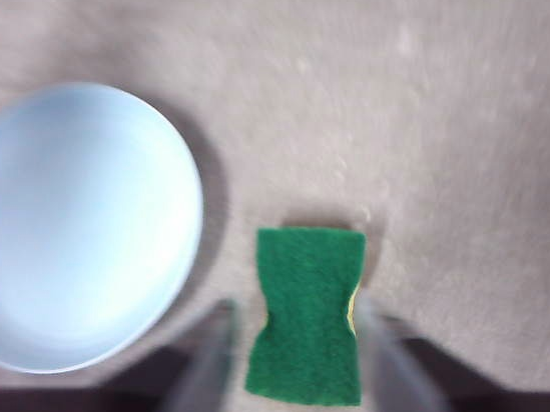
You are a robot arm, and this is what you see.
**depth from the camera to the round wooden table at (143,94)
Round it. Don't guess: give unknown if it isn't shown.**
unknown

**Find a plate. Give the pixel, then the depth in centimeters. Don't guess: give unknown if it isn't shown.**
(75,225), 33 cm

